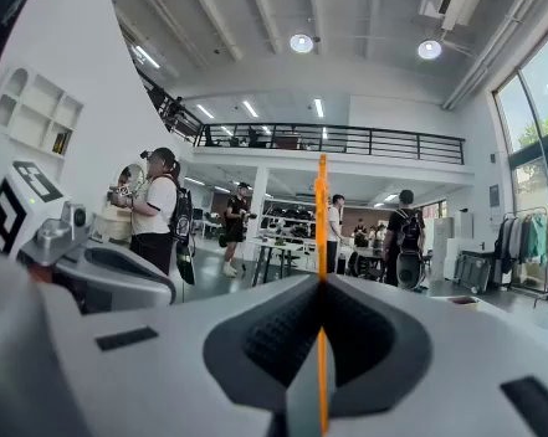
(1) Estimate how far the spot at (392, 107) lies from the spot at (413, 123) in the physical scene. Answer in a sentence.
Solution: That's roughly 2.6 feet.
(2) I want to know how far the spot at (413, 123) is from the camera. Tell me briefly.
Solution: Around 12.3 feet.
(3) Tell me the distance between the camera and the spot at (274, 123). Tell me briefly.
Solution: Around 16.5 feet.
